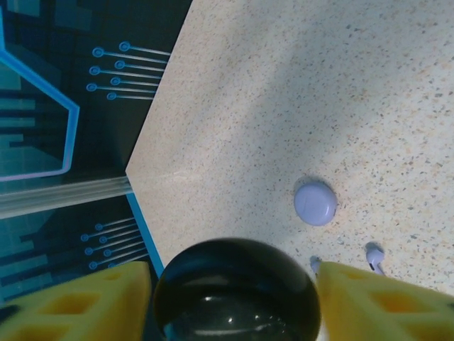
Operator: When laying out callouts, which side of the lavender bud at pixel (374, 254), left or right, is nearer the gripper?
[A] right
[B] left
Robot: B
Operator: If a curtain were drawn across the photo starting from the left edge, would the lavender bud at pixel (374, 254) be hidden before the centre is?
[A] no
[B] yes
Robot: A
